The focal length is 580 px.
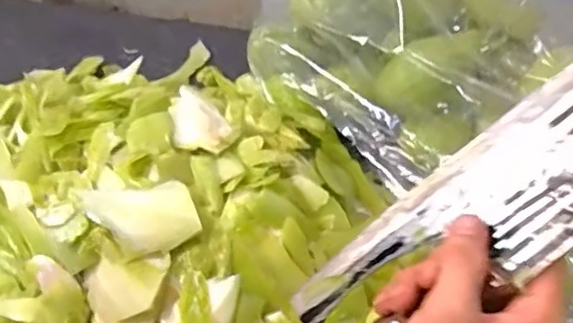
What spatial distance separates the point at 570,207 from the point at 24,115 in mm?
448

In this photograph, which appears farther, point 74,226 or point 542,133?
point 74,226

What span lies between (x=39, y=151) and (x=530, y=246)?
38.1cm

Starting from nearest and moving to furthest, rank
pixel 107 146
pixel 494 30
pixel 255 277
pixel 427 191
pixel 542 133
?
pixel 542 133 → pixel 427 191 → pixel 255 277 → pixel 107 146 → pixel 494 30

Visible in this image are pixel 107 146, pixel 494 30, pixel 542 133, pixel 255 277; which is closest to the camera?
pixel 542 133

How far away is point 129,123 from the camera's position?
509mm

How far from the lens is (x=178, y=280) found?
424 millimetres

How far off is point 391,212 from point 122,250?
202mm

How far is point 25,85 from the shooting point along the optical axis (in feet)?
1.84

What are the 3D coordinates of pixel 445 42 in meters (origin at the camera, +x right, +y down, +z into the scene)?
(0.156, -0.115, 0.585)

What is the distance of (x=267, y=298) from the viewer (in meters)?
0.43

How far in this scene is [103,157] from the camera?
47.9 centimetres

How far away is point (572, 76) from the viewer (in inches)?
12.15

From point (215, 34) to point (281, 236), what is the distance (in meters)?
0.42

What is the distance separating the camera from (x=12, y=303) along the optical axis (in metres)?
0.44

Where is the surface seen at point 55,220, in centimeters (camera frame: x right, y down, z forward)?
(-17.5, 4.5, 44.1)

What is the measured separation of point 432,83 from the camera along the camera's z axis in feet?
1.89

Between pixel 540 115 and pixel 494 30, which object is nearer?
pixel 540 115

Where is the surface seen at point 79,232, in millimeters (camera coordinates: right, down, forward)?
(-155, 54, 436)

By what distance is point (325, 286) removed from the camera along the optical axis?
0.37 meters

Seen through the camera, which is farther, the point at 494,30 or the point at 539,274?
the point at 494,30

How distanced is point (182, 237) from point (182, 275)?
2.9 cm

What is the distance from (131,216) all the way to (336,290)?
0.558 feet
